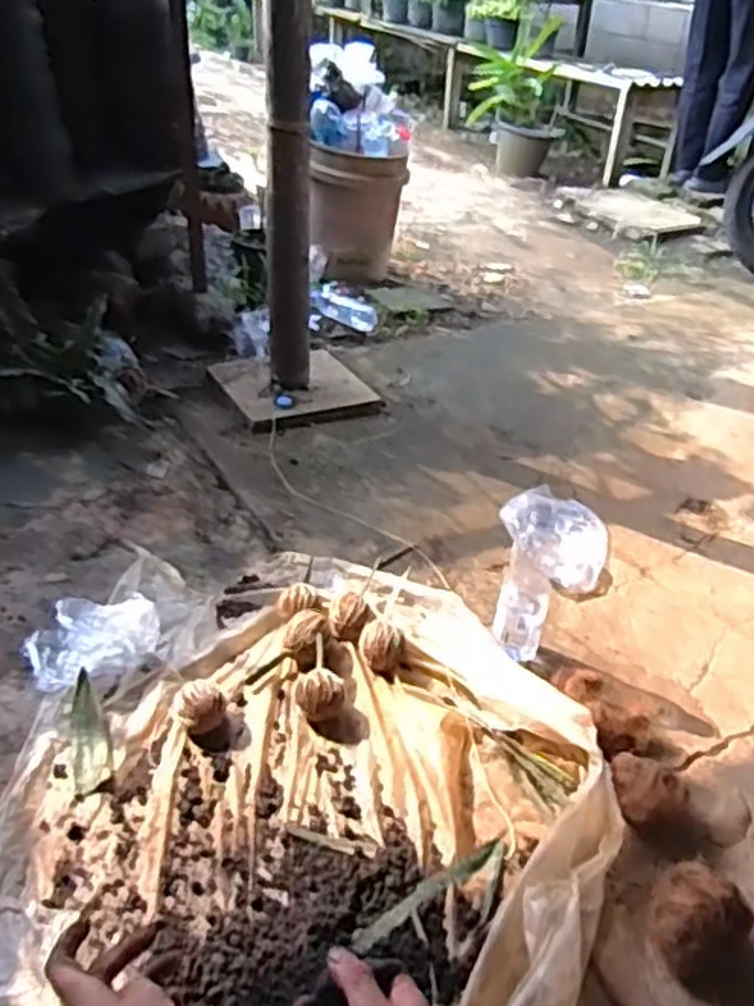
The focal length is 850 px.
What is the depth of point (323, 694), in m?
1.064
